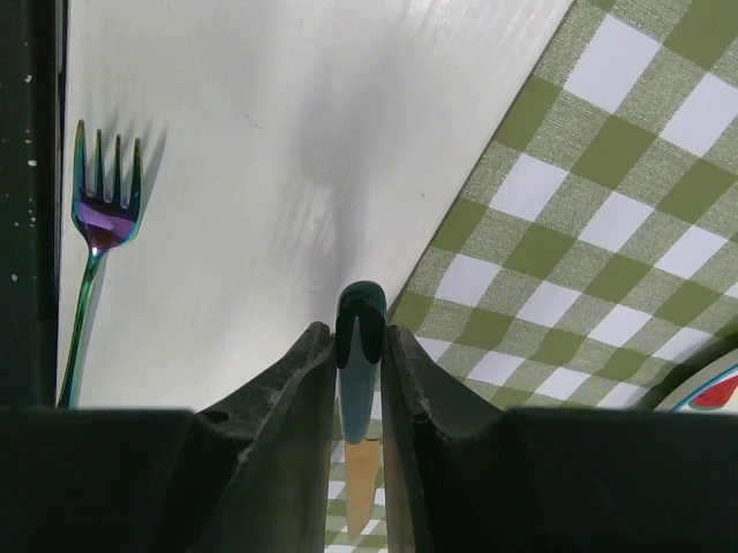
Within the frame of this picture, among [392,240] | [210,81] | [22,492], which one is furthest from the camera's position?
[392,240]

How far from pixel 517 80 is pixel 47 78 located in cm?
15.4

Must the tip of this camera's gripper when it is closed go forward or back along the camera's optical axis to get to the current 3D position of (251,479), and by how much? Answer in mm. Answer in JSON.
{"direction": "back", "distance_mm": 101}

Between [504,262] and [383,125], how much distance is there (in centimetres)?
8.6

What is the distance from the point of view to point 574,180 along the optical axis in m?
0.181

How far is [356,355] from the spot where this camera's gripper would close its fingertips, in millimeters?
14

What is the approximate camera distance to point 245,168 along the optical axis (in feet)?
0.546

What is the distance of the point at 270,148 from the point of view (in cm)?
16.2

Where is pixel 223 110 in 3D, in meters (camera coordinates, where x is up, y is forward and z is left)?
(0.055, 0.152, 0.048)

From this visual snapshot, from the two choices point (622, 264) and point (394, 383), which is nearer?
point (394, 383)

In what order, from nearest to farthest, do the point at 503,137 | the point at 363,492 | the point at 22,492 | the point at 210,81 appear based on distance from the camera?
the point at 22,492 → the point at 210,81 → the point at 503,137 → the point at 363,492

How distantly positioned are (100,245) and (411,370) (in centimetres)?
14.2

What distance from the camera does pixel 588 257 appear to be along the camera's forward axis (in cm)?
20.7

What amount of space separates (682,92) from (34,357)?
0.984 feet

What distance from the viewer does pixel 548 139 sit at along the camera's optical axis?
0.554ft

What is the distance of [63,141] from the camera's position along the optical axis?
156 mm

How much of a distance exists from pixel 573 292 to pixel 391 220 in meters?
0.102

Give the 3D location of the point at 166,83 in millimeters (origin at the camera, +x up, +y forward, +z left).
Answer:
(62, 146, 65)

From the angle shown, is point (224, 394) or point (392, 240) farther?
point (224, 394)

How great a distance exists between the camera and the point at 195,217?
17.7 centimetres

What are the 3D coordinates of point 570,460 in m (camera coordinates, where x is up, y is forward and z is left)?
(-0.013, 0.031, -0.014)

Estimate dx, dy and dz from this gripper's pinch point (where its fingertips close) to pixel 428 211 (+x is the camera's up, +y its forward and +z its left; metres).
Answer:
(0.044, 0.035, -0.028)

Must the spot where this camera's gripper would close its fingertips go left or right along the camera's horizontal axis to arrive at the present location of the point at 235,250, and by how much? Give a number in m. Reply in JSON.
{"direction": "left", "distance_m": 0.052}

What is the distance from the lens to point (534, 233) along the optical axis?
196 millimetres

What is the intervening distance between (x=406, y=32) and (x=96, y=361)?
0.204 meters

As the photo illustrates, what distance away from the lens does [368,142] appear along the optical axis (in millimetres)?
164

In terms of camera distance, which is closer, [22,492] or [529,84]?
[22,492]
